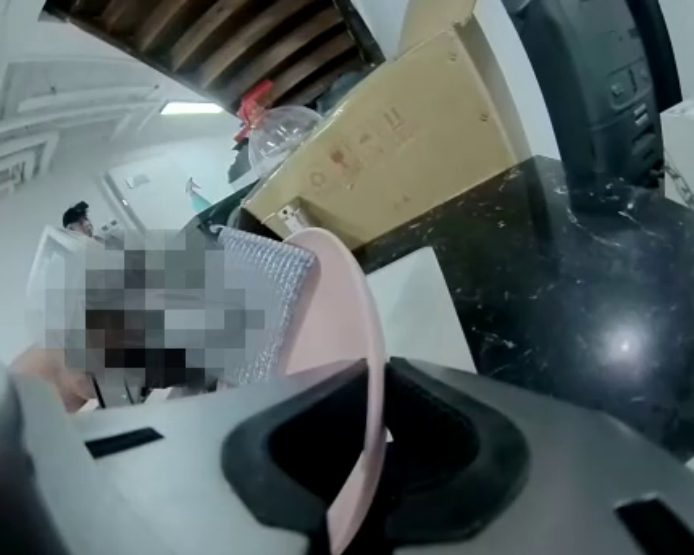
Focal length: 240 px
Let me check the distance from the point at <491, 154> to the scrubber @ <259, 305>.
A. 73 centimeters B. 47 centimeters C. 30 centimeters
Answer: B
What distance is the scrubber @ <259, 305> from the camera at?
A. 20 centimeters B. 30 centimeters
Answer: A
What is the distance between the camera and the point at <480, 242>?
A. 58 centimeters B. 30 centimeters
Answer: B
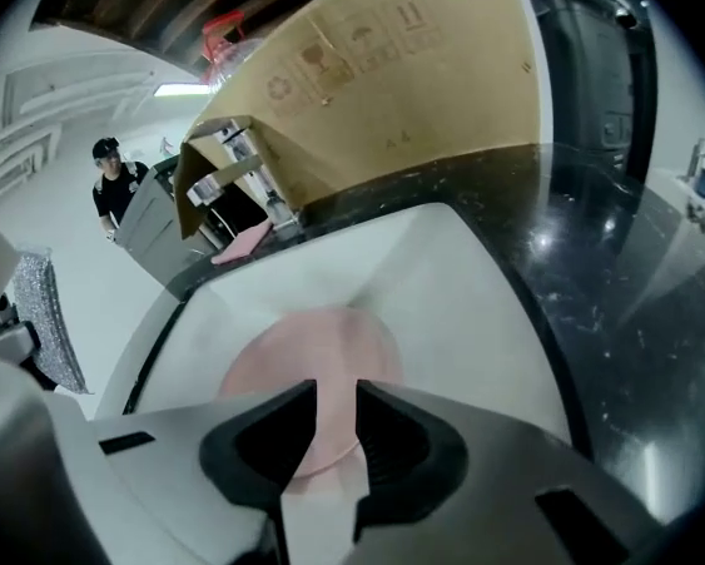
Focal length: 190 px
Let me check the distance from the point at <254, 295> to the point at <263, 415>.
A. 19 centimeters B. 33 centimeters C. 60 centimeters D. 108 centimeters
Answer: A
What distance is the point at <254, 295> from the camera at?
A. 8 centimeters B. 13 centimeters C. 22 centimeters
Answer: C
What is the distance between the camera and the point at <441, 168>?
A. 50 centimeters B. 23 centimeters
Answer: B
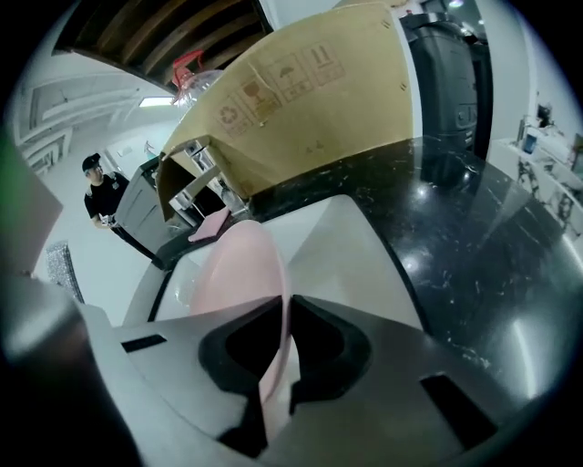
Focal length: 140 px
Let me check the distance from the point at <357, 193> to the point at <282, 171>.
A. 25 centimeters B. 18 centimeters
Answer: B
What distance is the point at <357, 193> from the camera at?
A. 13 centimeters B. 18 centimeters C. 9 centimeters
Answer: B
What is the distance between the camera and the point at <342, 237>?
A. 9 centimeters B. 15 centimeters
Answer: B
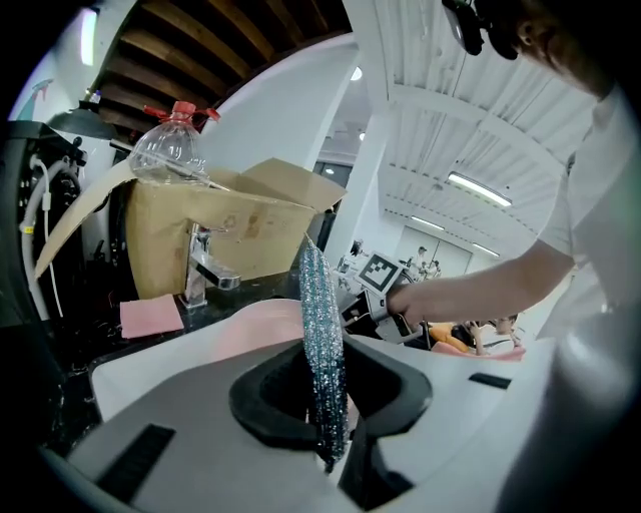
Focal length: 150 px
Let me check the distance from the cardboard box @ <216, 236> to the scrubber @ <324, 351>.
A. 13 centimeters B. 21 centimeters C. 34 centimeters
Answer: C
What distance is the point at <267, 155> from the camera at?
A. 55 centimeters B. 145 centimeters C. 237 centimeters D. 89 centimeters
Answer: D
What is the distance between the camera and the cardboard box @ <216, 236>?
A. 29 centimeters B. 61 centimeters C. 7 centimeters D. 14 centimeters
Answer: A
